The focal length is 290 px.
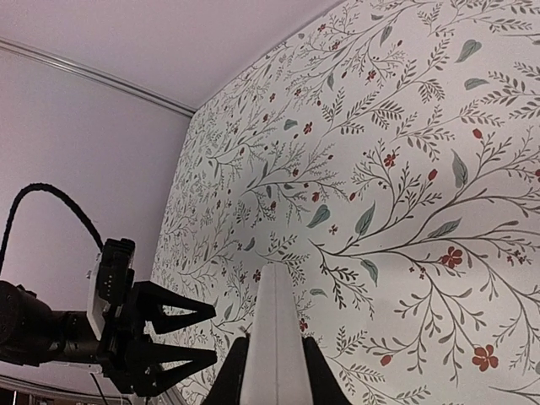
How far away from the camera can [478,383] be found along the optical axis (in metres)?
0.127

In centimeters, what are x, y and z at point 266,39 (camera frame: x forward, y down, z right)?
(55.0, -34.7, -1.1)

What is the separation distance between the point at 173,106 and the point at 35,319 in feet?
2.807

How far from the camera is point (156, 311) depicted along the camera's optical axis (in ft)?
0.902

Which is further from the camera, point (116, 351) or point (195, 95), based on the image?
point (195, 95)

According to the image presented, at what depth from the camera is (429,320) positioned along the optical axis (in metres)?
0.174

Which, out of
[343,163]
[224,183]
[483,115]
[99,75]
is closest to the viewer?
[483,115]

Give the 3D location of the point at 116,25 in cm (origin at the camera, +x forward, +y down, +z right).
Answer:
(54.6, -43.2, -38.2)

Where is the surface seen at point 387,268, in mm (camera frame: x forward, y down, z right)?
(218, 55, 95)

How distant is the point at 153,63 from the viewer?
69.9 centimetres

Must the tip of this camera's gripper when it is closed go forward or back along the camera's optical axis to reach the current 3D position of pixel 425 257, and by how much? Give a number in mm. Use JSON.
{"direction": "forward", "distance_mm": 100}

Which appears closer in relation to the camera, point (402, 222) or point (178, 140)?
point (402, 222)

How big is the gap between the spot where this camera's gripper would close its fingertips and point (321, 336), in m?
0.181

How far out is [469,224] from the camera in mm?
171

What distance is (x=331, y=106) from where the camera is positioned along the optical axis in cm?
33.4

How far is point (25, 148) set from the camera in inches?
24.96

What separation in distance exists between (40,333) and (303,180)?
12.66 inches

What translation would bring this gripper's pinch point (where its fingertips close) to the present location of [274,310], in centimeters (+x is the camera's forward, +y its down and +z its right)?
(0.3, -1.5, 0.0)

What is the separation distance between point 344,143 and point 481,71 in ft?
0.529

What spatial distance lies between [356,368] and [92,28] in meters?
0.865

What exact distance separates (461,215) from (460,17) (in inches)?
7.88

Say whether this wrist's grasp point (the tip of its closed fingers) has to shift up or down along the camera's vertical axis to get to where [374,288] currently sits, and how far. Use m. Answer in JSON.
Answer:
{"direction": "down", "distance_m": 0.020}

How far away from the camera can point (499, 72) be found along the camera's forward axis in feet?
0.546

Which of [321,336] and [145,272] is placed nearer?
[321,336]

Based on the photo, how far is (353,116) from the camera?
0.297 meters

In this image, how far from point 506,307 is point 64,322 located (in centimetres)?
37.1

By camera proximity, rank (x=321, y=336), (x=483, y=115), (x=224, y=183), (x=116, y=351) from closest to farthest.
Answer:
(x=483, y=115) → (x=116, y=351) → (x=321, y=336) → (x=224, y=183)
